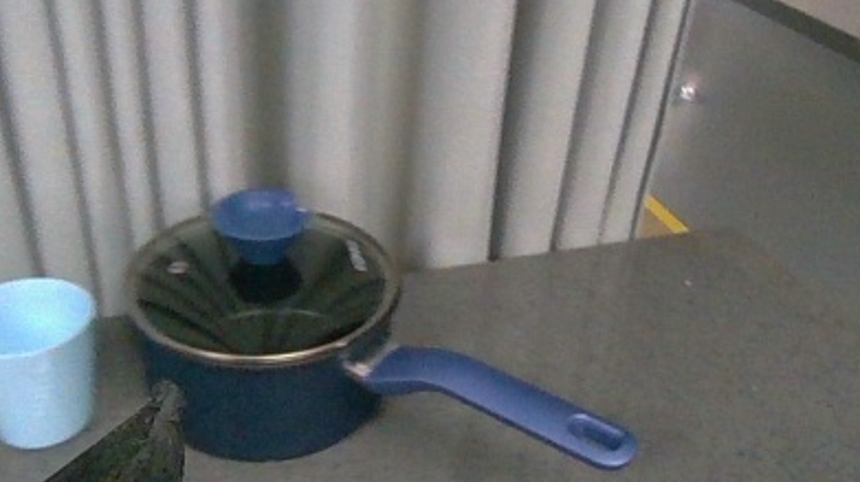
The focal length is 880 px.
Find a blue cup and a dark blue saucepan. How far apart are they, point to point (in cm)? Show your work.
Blue cup: at (20, 335), depth ~ 53.8 cm
Dark blue saucepan: at (265, 298), depth ~ 53.4 cm
Gap in the image plane ~ 15.4 cm
Depth gap = 53.8 - 53.4 = 0.4 cm
Straight-line distance = sqrt(gap in the image plane**2 + depth gap**2) = sqrt(15.4**2 + 0.4**2) = 15.4 cm
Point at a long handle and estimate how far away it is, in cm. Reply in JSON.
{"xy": [397, 373], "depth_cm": 49.8}
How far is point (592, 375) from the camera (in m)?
0.639
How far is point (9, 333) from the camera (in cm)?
53.3
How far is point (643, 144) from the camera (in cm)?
78.3
